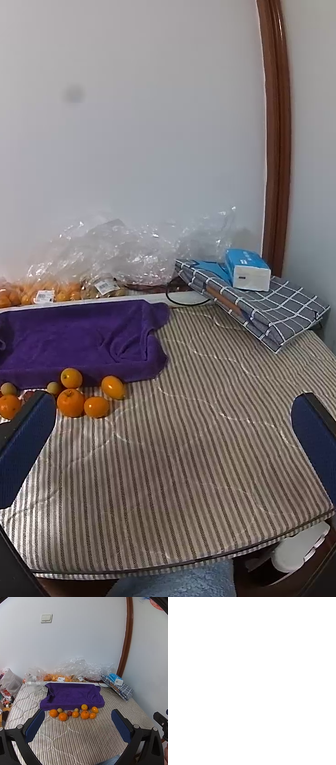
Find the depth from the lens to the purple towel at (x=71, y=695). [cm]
50.0 centimetres.
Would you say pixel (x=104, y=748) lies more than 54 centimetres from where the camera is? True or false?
False.
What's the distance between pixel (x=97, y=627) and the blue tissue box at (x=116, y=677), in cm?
48.4 centimetres.
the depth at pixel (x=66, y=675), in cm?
65.4 centimetres.
